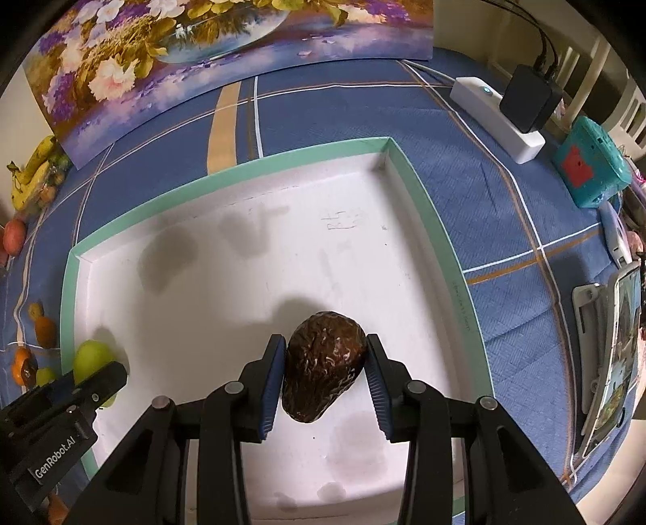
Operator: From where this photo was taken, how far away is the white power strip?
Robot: 161 mm.
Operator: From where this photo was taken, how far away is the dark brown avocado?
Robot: 98 mm.
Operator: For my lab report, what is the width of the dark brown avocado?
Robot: 33 mm.
